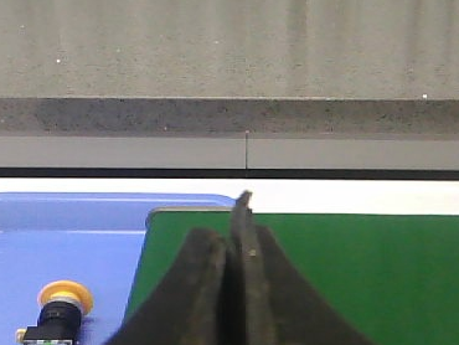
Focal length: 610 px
Does the button at (50, 335) appear to the left of the jaws?
1. Yes
2. No
Answer: 1.
Would reaching the green belt at (424, 284) require the gripper fingertips to move farther than 6.7 in in a straight line?
1. Yes
2. No
Answer: 1.
